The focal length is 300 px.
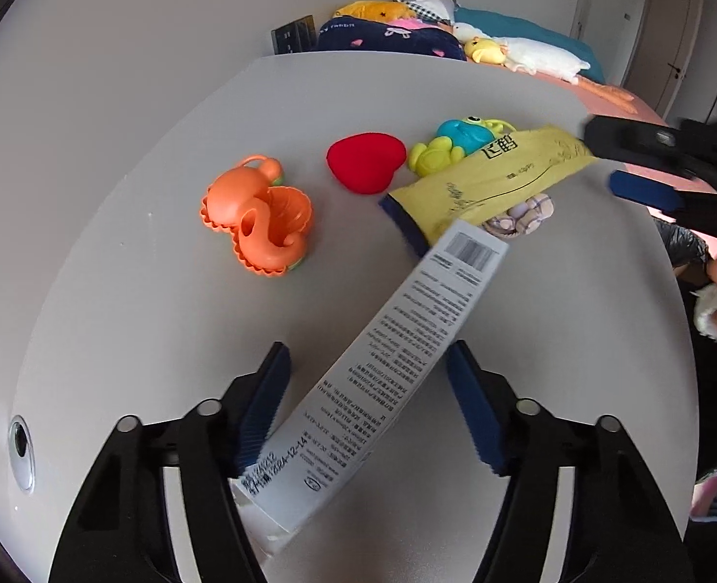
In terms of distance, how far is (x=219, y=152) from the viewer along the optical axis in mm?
211

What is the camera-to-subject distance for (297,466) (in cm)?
8.2

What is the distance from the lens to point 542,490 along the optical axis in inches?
1.77

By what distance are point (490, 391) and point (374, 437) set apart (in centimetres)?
3.8

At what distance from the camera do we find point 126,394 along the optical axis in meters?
0.116

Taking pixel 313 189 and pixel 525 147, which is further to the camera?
pixel 313 189

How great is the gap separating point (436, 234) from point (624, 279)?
136 mm

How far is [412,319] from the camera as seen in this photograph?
104 mm

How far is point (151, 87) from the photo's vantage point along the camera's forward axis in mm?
203

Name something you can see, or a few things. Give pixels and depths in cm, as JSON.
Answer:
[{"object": "grey table", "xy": [140, 320], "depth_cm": 13.8}, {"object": "yellow paper package", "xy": [491, 184], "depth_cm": 13.5}, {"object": "orange toy", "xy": [257, 218], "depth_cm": 13.4}, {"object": "small crumpled wrapper", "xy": [520, 218], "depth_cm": 14.5}, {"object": "blue-green frog toy", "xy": [452, 145], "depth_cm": 16.5}, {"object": "long white printed carton", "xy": [393, 354], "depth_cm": 9.8}]

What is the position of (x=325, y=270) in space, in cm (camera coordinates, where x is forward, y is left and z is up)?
(14.8, 1.6, 1.0)

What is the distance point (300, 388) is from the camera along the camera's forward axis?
120mm

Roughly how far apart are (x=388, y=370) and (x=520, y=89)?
0.372 m

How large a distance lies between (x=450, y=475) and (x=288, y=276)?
0.384 ft

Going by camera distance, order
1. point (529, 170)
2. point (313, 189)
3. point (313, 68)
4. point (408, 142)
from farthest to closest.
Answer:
point (313, 68), point (408, 142), point (313, 189), point (529, 170)

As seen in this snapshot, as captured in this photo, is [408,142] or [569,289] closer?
[569,289]

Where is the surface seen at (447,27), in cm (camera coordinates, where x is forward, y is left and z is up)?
(109.2, -46.5, 141.4)

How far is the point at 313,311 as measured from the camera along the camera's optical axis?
5.39 inches
